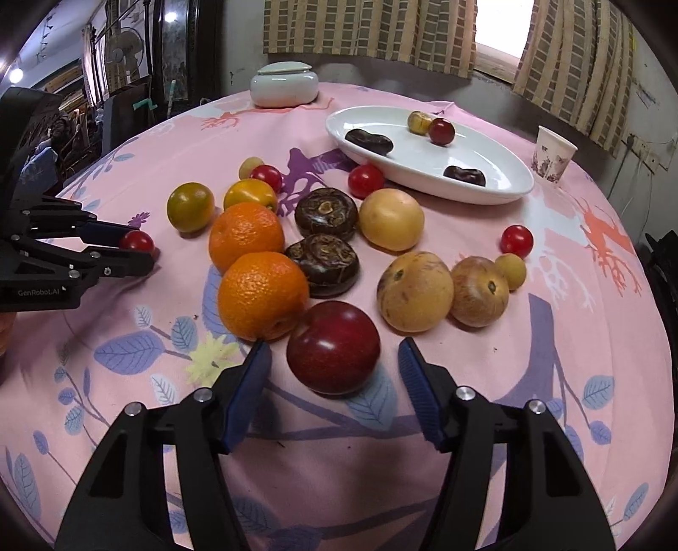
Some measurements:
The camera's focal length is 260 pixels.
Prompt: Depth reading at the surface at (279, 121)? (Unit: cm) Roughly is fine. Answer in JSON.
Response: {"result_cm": 33}

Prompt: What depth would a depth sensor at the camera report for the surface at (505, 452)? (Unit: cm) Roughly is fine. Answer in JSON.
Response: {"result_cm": 9}

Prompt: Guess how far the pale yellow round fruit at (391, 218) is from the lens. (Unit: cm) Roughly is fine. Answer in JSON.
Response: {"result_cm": 16}

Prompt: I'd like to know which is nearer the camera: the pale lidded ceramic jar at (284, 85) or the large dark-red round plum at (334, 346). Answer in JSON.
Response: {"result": "large dark-red round plum"}

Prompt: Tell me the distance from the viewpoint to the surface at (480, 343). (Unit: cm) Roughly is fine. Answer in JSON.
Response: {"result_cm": 13}

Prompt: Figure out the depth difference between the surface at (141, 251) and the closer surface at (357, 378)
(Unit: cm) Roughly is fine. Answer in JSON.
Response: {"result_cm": 4}

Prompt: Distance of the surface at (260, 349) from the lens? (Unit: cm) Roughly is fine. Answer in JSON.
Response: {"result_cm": 10}

